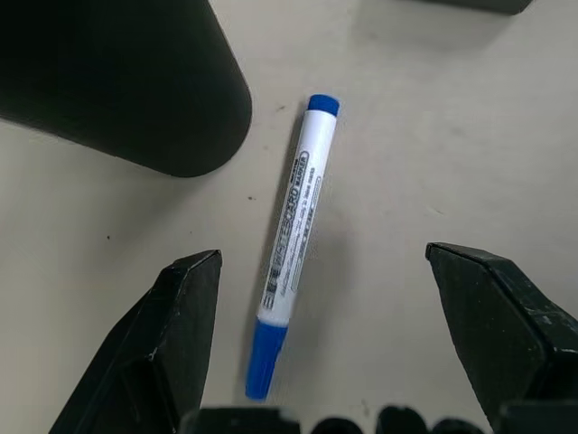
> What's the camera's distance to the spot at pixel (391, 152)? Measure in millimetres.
Approx. 150mm
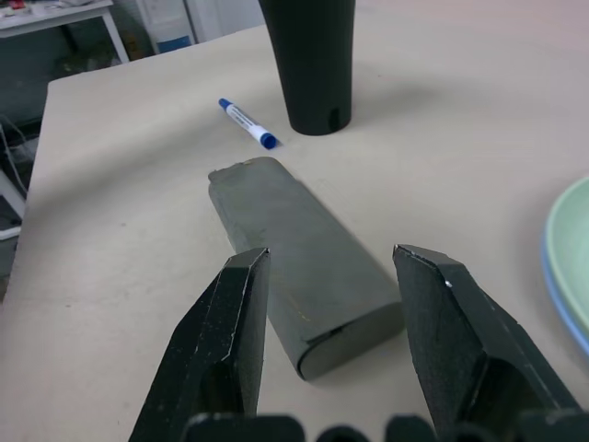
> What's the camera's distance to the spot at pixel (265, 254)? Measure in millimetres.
Approx. 106mm
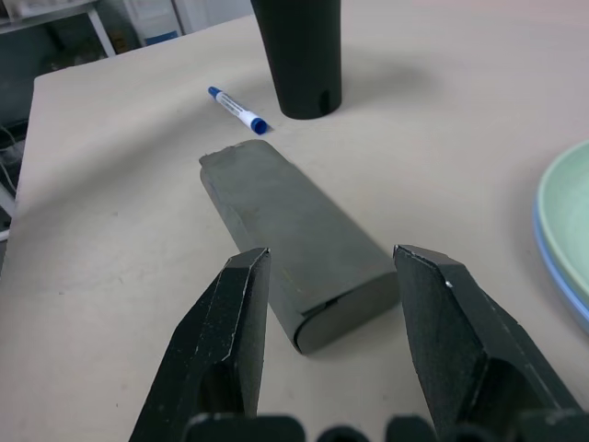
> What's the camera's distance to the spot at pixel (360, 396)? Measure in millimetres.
Approx. 140mm
